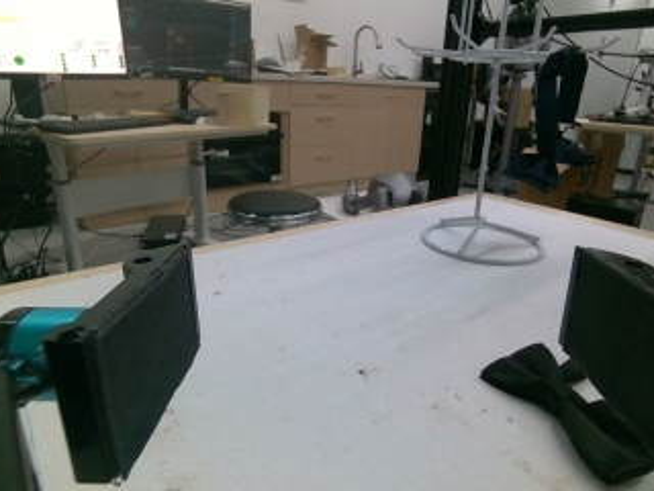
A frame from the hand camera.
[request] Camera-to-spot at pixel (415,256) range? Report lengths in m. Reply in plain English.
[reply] Looking through the camera, the spot at pixel (415,256) is about 0.47 meters away.
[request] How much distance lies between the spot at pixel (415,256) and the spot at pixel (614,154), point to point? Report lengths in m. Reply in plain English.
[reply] The distance from the spot at pixel (415,256) to the spot at pixel (614,154) is 2.30 meters.
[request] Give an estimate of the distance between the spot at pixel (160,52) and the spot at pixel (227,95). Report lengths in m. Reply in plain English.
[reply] A string stretched from the spot at pixel (160,52) to the spot at pixel (227,95) would measure 0.38 meters.
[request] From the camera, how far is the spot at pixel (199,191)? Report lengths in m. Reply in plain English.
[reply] The distance from the camera to the spot at pixel (199,191) is 2.01 meters.
